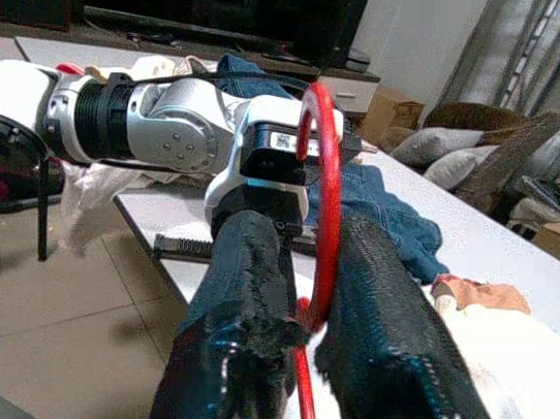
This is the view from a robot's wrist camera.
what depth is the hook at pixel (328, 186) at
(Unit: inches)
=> 3.1
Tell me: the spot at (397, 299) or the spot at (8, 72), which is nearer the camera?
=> spot at (397, 299)
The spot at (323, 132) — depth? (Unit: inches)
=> 3.3
